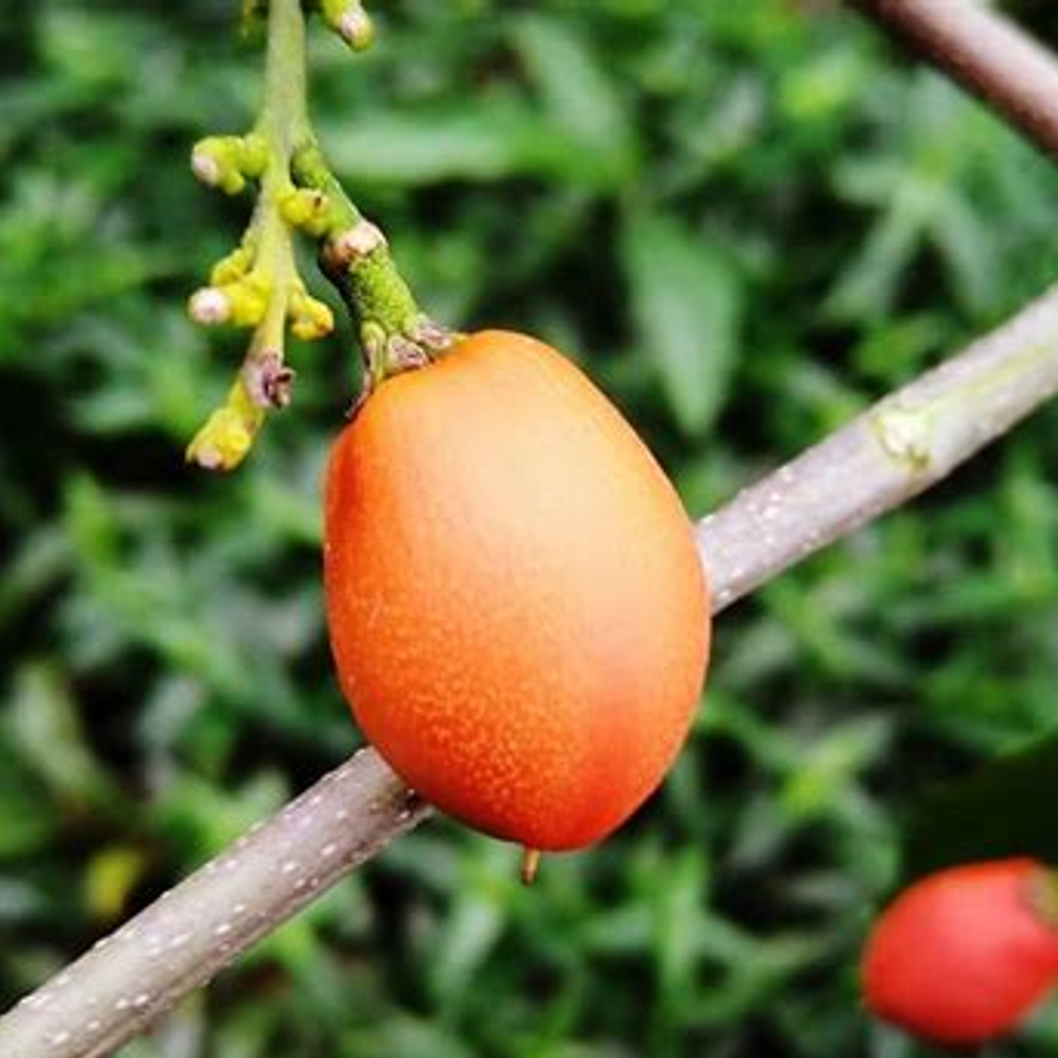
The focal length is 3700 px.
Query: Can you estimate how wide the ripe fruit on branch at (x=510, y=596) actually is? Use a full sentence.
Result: The span of the ripe fruit on branch at (x=510, y=596) from edge to edge is 0.7 in.
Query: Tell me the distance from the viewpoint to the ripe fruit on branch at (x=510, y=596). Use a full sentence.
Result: The distance between the camera and the ripe fruit on branch at (x=510, y=596) comes out to 6.5 in.
